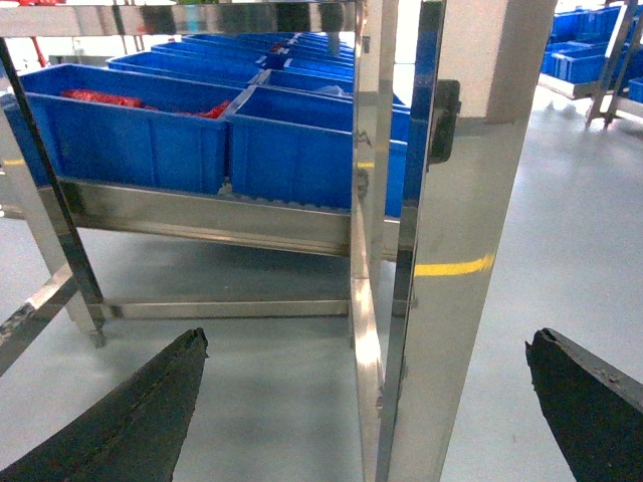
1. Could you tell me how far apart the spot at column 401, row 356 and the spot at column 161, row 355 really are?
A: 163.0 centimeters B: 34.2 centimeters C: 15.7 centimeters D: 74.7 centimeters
C
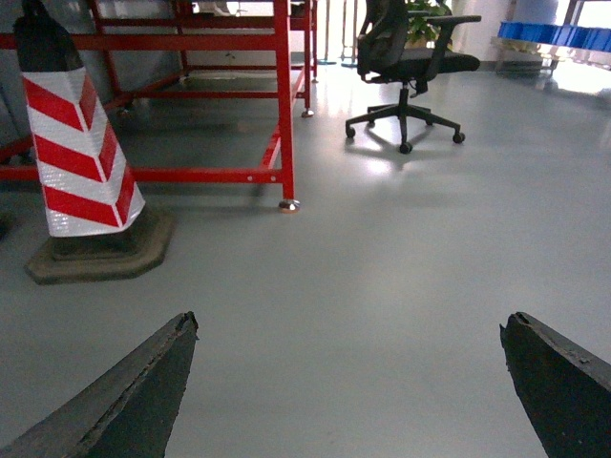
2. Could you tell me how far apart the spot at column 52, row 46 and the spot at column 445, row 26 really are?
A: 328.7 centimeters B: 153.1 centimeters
B
